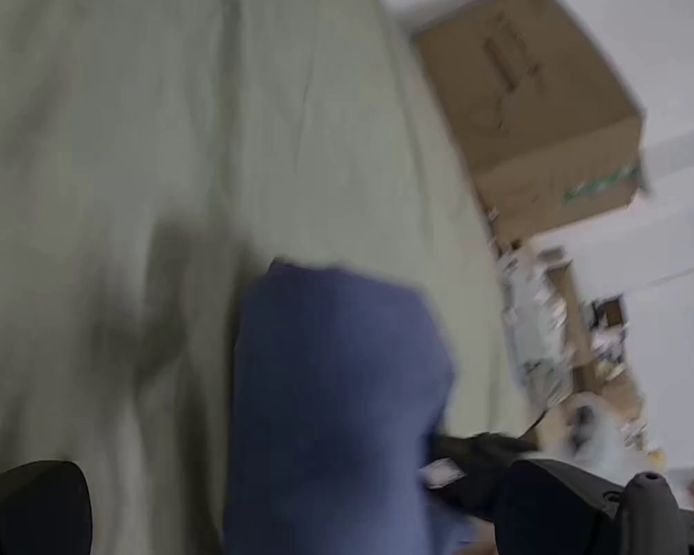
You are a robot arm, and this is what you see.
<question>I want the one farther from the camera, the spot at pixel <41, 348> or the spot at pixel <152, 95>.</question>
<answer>spot at pixel <152, 95></answer>
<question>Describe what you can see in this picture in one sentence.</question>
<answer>A folded-looking blue cloth item lies on a wrinkled greenish-grey fabric surface, with a brown cardboard box and assorted clutter in the background and black gripper parts at the bottom edge.</answer>
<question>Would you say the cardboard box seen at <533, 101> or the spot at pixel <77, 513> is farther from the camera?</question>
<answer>cardboard box seen at <533, 101></answer>
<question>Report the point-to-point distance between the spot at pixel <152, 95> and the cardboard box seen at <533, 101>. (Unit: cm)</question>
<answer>99.1</answer>
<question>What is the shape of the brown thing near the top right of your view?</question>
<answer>Box-shaped, with flat sides</answer>
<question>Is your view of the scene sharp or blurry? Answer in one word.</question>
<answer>Blurry</answer>
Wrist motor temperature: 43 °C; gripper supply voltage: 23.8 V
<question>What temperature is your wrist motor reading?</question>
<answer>43 °C</answer>
